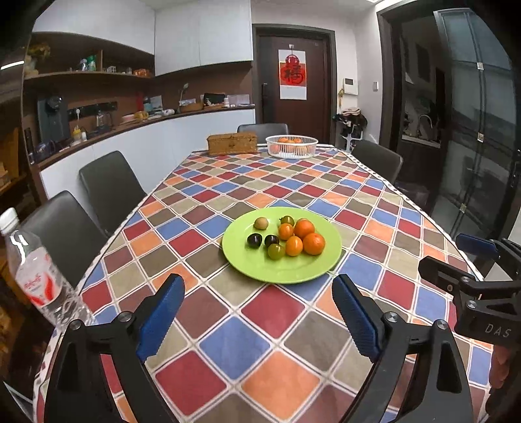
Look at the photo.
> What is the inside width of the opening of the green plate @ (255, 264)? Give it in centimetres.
20
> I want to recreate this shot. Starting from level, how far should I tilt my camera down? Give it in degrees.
30
